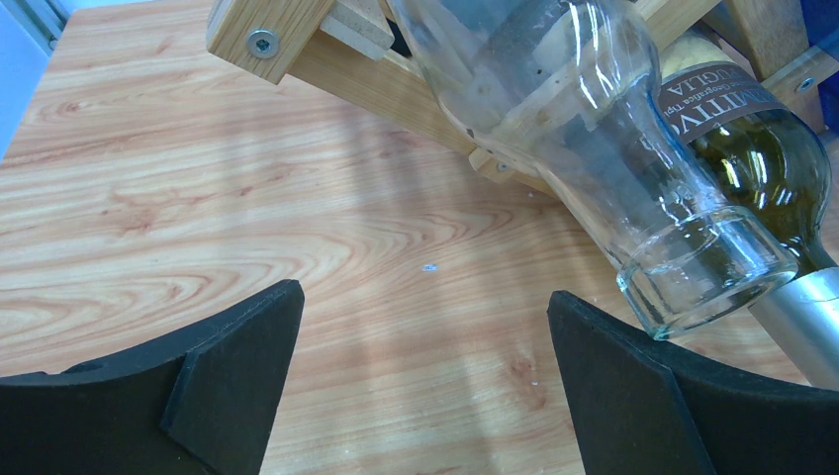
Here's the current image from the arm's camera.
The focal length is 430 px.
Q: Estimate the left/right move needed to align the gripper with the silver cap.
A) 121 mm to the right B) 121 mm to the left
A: A) 121 mm to the right
